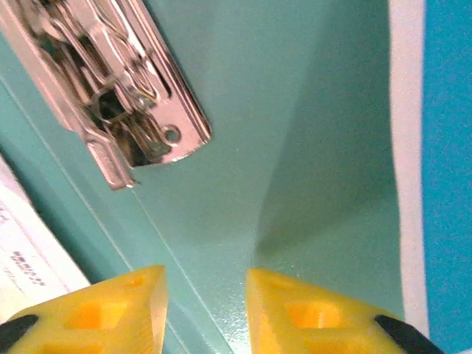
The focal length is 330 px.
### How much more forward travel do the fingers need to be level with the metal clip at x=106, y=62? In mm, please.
9 millimetres.

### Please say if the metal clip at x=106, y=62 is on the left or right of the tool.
Left.

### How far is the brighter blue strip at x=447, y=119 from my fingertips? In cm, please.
7.0 centimetres.

